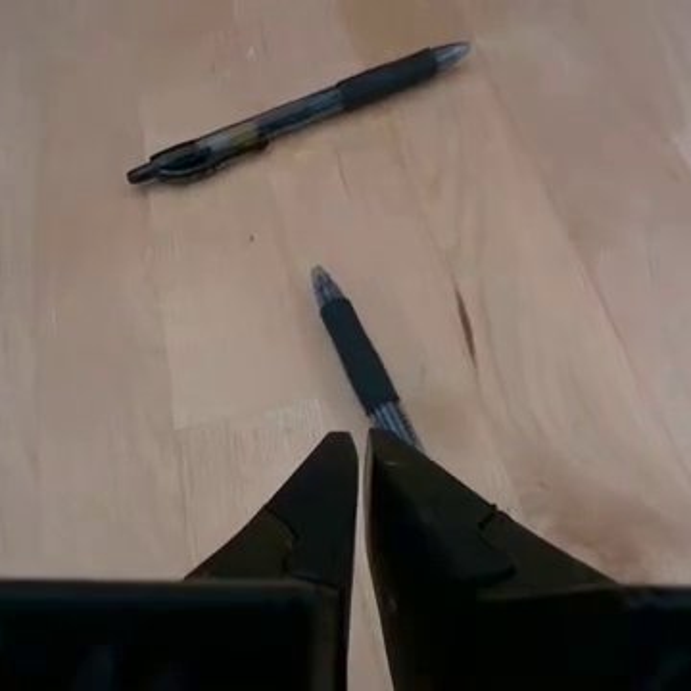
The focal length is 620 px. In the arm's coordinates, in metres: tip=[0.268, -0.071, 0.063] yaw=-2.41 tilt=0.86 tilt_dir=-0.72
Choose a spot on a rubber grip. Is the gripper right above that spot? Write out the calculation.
Rubber grip: at (354, 346)
Where the gripper would land: (370, 546)
Gap right in the image ≈ -0.002 m
Gap up in the image ≈ 0.059 m
Image right, in the arm's axes = (cos(yaw), sin(yaw)) = (cos(-2.41), sin(-2.41)) = (-0.744, -0.668)
Image up, in the arm's axes = (-sin(yaw), cos(yaw)) = (0.668, -0.744)
Move = gap right × image right + gap up × image up = -0.002 × (-0.744, -0.668) + 0.059 × (0.668, -0.744) = (0.041, -0.043) m
New position = tip + move = (0.268, -0.071) + (0.041, -0.043) = (0.309, -0.114) m
Length of the move = √(0.041² + (-0.043)²) = 0.059 m
Lined up (within 0.02 m)? 0.059 ≥ 0.02, so no
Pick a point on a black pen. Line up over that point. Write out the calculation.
Black pen: at (187, 162)
Where the gripper would land: (370, 546)
Gap right in the image ≈ -0.062 m
Gap up in the image ≈ 0.143 m
Image right, in the arm's axes = (cos(yaw), sin(yaw)) = (cos(-2.41), sin(-2.41)) = (-0.744, -0.668)
Image up, in the arm's axes = (-sin(yaw), cos(yaw)) = (0.668, -0.744)
Move = gap right × image right + gap up × image up = -0.062 × (-0.744, -0.668) + 0.143 × (0.668, -0.744) = (0.142, -0.065) m
New position = tip + move = (0.268, -0.071) + (0.142, -0.065) = (0.410, -0.136) m
Length of the move = √(0.142² + (-0.065)²) = 0.156 m
Lined up before moving (within 0.02 m)? 0.156 ≥ 0.02, so no
